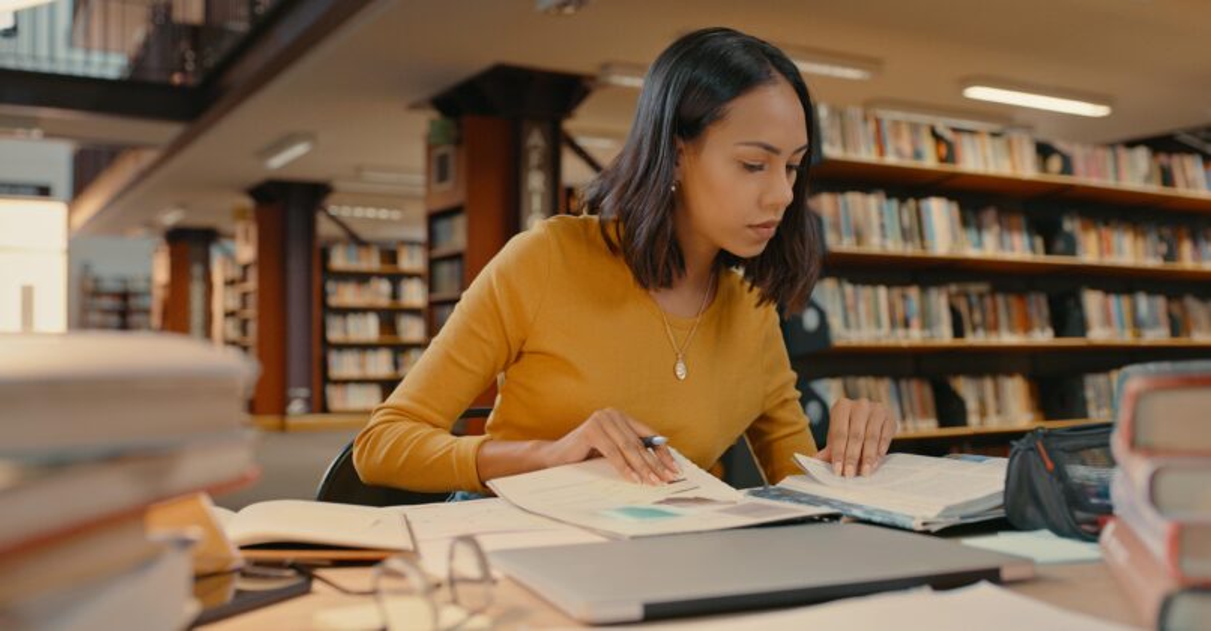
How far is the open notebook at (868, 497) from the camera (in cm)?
113.3
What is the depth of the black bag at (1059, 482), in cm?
98.9
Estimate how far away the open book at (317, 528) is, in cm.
89.2
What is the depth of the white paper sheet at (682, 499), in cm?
107.9
